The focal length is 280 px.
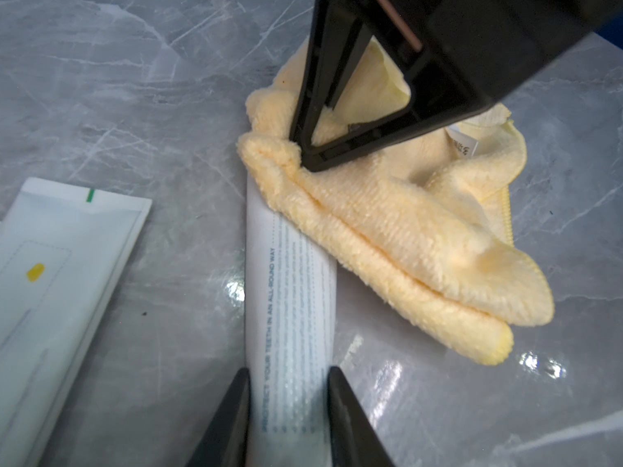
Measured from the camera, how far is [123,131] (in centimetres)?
12.5

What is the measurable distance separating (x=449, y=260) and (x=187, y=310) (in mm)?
99

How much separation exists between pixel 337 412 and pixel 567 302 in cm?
15.3

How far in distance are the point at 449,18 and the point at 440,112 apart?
2.2cm

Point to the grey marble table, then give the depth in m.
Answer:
[76, 91], 0.127 m

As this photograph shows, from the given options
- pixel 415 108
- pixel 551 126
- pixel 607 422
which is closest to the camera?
pixel 415 108

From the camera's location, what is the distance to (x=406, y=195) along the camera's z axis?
10.5 centimetres

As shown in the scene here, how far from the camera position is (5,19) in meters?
0.13

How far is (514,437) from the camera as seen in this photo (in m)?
0.12

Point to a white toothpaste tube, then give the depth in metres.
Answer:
[289,292], 0.099 metres

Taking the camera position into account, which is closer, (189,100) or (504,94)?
(504,94)

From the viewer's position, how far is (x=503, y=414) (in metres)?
0.12

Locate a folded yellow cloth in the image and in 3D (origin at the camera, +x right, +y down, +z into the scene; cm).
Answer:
[408,240], at (3.5, 0.2, 10.2)

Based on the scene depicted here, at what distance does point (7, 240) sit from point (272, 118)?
11.3 centimetres

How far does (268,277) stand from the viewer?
0.10m

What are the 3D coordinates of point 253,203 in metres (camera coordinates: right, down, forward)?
(-0.026, -0.012, 0.118)

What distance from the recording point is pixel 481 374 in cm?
12.7

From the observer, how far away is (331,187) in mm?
112

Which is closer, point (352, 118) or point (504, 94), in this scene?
point (504, 94)

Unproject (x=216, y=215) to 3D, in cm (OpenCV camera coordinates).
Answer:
(-4.4, -0.8, 12.2)
